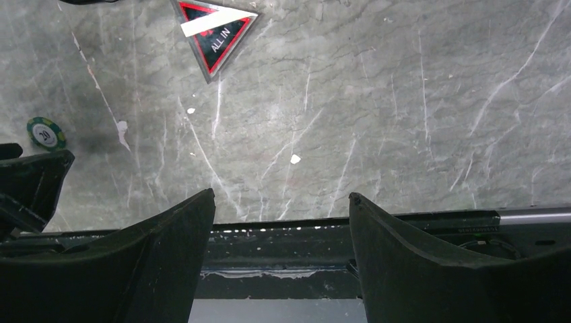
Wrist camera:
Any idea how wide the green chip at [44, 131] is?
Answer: 4.3 cm
